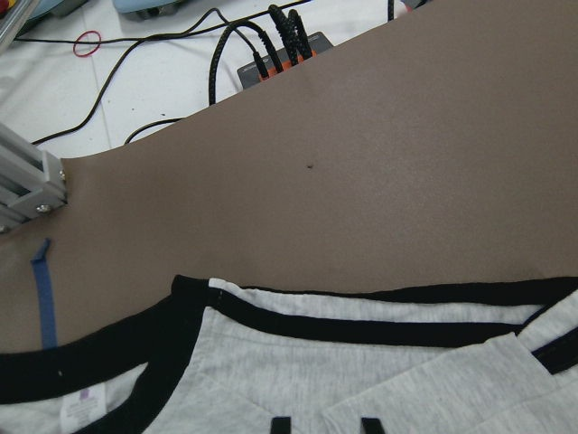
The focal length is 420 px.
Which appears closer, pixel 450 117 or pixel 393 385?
pixel 393 385

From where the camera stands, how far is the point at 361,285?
22.3 centimetres

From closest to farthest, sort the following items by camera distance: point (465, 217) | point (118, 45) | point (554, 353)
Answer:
point (554, 353)
point (465, 217)
point (118, 45)

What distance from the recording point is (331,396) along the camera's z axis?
20.3 centimetres

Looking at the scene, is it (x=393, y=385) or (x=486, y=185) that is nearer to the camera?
(x=393, y=385)

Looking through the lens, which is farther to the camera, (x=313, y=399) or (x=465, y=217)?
(x=465, y=217)

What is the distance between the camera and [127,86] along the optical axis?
47.4cm

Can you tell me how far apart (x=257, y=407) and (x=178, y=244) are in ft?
0.348

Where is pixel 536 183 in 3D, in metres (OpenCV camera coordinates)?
(0.132, -0.017, 0.223)

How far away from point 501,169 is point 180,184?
194 millimetres

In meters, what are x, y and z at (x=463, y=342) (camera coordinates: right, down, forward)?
(0.082, 0.060, 0.197)

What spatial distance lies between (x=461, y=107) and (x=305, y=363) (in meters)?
0.174

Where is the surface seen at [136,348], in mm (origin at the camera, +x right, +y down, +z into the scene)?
(-86, 74, 234)

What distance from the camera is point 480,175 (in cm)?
23.2

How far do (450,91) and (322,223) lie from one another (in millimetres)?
115

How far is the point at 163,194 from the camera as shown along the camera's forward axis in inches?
10.80

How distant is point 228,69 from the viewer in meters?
0.447

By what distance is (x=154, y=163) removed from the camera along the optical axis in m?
0.286

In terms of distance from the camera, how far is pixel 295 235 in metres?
0.243

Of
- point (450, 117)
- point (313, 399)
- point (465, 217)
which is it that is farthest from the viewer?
point (450, 117)

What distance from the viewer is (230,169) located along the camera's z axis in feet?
0.888

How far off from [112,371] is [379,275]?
0.157 m

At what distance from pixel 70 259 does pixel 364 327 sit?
19.1cm
